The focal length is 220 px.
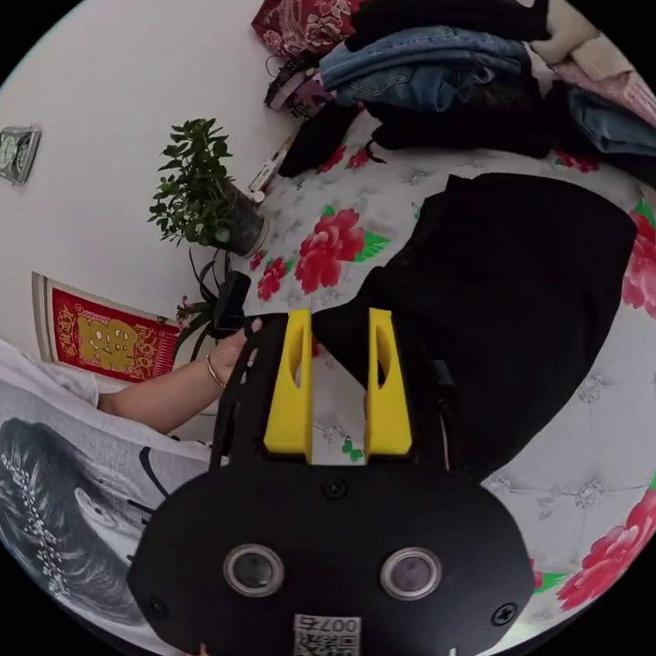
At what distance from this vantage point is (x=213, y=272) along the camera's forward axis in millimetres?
1216

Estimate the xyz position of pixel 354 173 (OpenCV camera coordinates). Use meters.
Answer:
(0.076, -0.436, 0.531)

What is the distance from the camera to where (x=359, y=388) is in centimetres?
36.5

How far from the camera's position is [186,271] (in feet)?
4.031

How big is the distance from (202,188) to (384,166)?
0.616 meters

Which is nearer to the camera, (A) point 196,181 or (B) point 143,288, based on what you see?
(A) point 196,181

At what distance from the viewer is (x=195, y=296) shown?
136.0cm

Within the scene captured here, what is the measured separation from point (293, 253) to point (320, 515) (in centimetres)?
65.0

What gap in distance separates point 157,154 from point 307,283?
115.4cm

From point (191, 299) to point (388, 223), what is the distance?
4.679 feet

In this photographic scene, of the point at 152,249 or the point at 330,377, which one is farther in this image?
the point at 152,249

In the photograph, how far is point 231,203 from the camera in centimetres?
65.2

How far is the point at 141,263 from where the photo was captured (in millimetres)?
1025

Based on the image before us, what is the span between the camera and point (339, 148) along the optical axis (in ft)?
2.083

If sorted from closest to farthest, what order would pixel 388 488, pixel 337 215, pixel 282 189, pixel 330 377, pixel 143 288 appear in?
pixel 388 488 → pixel 330 377 → pixel 337 215 → pixel 282 189 → pixel 143 288

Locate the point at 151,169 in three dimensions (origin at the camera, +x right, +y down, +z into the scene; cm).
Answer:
(-93.2, -81.8, 74.3)

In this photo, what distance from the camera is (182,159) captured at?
582 millimetres

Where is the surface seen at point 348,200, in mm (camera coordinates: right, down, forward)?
(53, -328, 515)

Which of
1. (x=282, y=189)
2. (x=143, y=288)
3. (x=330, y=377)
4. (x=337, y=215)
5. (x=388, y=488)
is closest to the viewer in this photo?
(x=388, y=488)

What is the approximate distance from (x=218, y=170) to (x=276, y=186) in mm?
411

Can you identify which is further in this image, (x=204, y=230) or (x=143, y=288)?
(x=143, y=288)

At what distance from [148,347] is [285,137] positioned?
6.103 ft

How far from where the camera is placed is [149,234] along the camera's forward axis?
0.952 m
